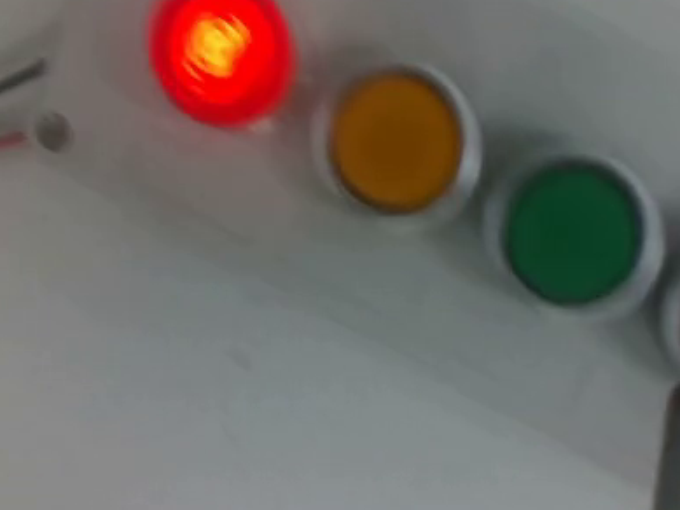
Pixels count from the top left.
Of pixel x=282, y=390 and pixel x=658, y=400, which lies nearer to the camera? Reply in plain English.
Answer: Pixel x=658, y=400, by the look of it.
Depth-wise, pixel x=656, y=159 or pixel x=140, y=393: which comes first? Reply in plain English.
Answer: Pixel x=656, y=159 is the nearer one.
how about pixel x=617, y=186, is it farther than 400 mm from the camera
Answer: No.
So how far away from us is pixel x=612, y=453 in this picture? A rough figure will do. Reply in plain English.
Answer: Somewhere near 201 mm.
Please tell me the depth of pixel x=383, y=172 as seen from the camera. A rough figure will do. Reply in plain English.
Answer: Estimated at 192 mm.
